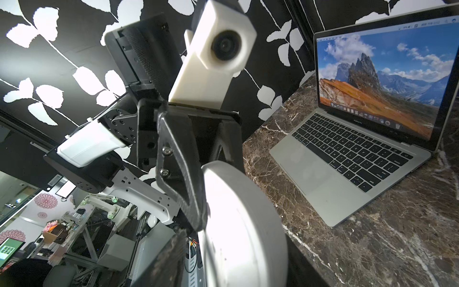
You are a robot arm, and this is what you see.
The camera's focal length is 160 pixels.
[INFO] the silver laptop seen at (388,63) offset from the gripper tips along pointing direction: 266 millimetres
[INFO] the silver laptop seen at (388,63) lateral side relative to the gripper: Right
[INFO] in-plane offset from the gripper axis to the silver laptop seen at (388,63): Right by 291 millimetres and up by 86 millimetres
